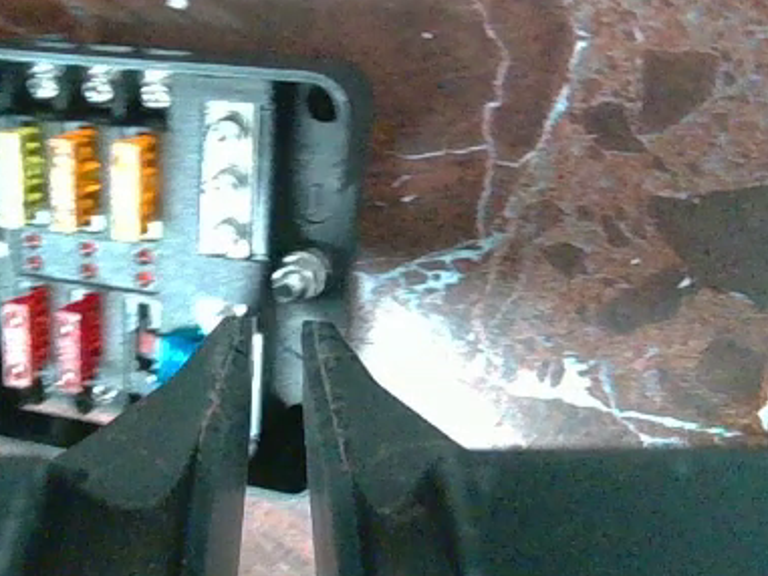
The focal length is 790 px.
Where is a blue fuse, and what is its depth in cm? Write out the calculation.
Pixel: (170, 347)
Edges: (158, 364), (195, 327)
Size in the image = sqrt((195 - 158)^2 + (364 - 327)^2) = 52 px
True size: about 1.0 cm
Depth = focal length * true size / size in the image = 790 * 1.0 / 52 = 15.2 cm
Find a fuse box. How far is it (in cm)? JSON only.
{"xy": [166, 192], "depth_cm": 15.4}
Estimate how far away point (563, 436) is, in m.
0.174
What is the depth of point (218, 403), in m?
0.100
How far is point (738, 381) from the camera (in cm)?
16.1
